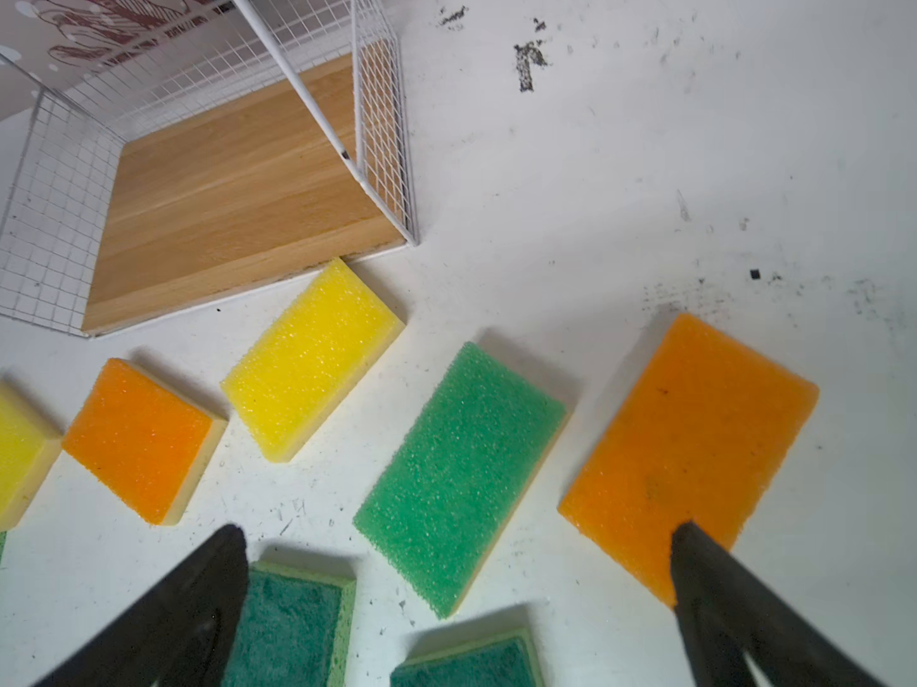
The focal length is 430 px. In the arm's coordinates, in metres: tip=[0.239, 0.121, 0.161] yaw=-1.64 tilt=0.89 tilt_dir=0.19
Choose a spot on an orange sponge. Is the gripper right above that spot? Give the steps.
Orange sponge: at (711, 416)
Going straight down, the gripper lands at: (538, 508)
Gap right in the image ~ 0.089 m
Gap up in the image ~ 0.039 m
Image right, in the arm's axes = (cos(yaw), sin(yaw)) = (cos(-1.64), sin(-1.64)) = (-0.069, -0.998)
Image up, in the arm's axes = (-sin(yaw), cos(yaw)) = (0.998, -0.069)
Move = gap right * image right + gap up * image up = 0.089 * (-0.069, -0.998) + 0.039 * (0.998, -0.069) = (0.033, -0.092) m
Goal = tip + move = (0.239, 0.121) + (0.033, -0.092) = (0.272, 0.029) m
Length of the move = sqrt(0.033**2 + (-0.092)**2) = 0.098 m
Lined up (within 0.02 m)? 0.098 >= 0.02, so no
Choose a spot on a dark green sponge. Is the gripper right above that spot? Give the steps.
Dark green sponge: at (293, 627)
Going straight down, the gripper lands at: (538, 508)
Gap right in the image ~ -0.130 m
Gap up in the image ~ -0.055 m
Image right, in the arm's axes = (cos(yaw), sin(yaw)) = (cos(-1.64), sin(-1.64)) = (-0.069, -0.998)
Image up, in the arm's axes = (-sin(yaw), cos(yaw)) = (0.998, -0.069)
Move = gap right * image right + gap up * image up = -0.130 * (-0.069, -0.998) + (-0.055) * (0.998, -0.069) = (-0.046, 0.134) m
Goal = tip + move = (0.239, 0.121) + (-0.046, 0.134) = (0.193, 0.255) m
Length of the move = sqrt((-0.046)**2 + 0.134**2) = 0.142 m
Lined up (within 0.02 m)? 0.142 >= 0.02, so no
